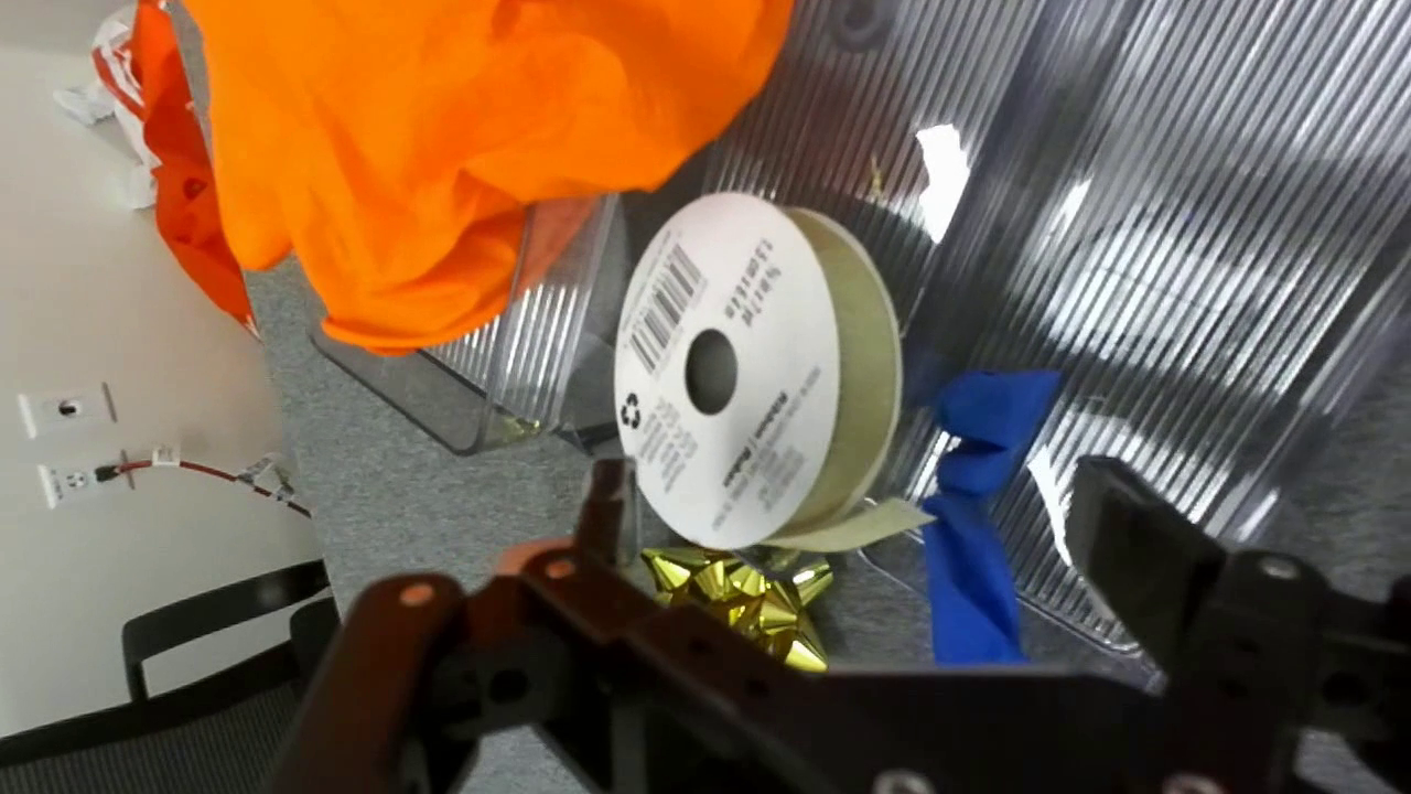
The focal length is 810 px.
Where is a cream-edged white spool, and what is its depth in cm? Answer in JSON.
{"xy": [756, 378], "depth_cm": 17.0}
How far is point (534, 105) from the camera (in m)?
0.144
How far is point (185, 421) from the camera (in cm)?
153.5
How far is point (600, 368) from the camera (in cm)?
22.3
